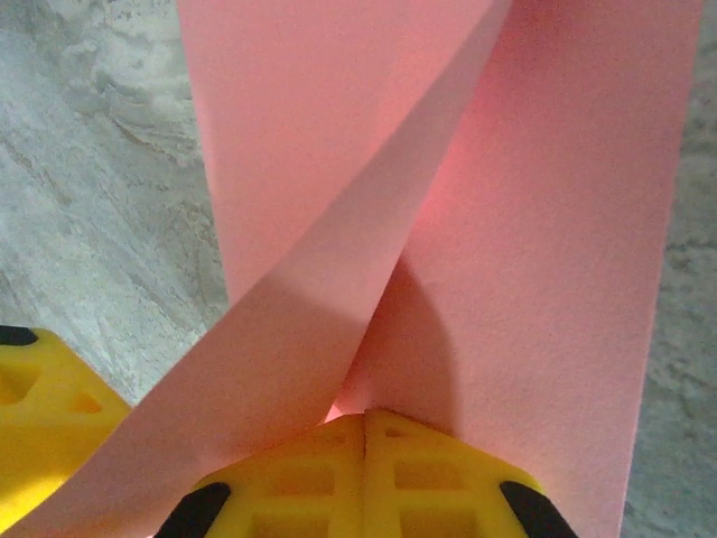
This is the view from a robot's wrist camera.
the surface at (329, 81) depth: 75 millimeters
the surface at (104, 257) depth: 187 millimeters
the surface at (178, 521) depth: 56 millimeters
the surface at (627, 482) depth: 61 millimeters
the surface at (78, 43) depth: 145 millimeters
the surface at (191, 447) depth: 70 millimeters
